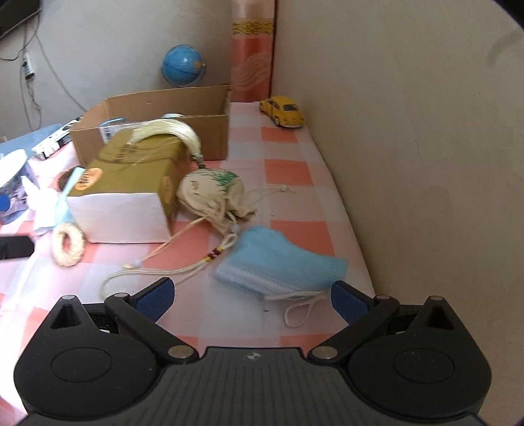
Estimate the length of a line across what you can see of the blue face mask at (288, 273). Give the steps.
Actual size ≈ 7.5 cm
Edges: (237, 240), (325, 298)
Size in pixels = √((325 - 237)² + (298 - 240)²) = 105 px
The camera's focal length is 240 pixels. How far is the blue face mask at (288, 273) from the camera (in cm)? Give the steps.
Distance = focal length × actual size / size in pixels = 240 × 7.5 / 105 = 17.1 cm
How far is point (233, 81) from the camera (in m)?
0.789
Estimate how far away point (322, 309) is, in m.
0.170
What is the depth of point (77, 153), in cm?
26.9
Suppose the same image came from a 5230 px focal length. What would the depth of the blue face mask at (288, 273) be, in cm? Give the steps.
Distance = focal length × actual size / size in pixels = 5230 × 7.5 / 105 = 373.6 cm
